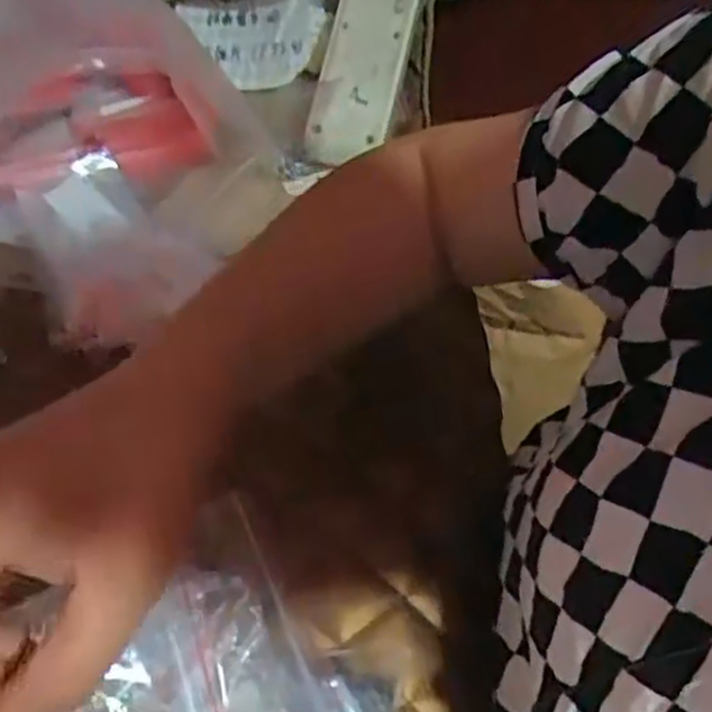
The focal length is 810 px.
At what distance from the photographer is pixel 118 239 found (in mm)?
560

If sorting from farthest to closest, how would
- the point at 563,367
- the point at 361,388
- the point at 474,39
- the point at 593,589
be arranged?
1. the point at 563,367
2. the point at 474,39
3. the point at 361,388
4. the point at 593,589

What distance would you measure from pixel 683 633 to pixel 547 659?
7.8 centimetres

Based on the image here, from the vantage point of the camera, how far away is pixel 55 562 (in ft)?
0.751

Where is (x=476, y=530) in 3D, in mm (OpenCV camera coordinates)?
(69, 99, 462)

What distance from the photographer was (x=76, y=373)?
0.495m

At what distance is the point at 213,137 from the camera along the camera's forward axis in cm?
57.0

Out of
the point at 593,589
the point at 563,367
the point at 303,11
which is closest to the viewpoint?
the point at 593,589

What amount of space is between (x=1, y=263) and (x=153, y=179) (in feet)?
0.404

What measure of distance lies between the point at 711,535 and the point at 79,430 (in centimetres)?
21.2

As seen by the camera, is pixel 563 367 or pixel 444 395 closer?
pixel 444 395

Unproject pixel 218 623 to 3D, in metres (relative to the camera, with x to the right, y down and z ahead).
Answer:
(-0.062, 0.120, 0.374)

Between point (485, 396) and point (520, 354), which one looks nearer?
point (485, 396)

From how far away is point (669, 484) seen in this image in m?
0.286

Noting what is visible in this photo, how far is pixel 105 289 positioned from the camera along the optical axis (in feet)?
1.737

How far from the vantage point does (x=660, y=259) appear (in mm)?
314

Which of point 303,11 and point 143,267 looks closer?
point 143,267

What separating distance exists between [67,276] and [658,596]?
404mm

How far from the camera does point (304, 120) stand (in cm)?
59.4

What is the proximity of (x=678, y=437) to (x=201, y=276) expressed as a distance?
34.8 cm

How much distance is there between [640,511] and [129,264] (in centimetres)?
37.5

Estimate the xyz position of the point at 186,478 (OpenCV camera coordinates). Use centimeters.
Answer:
(-5.0, 3.6, 24.5)

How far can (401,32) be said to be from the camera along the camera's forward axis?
60.5cm
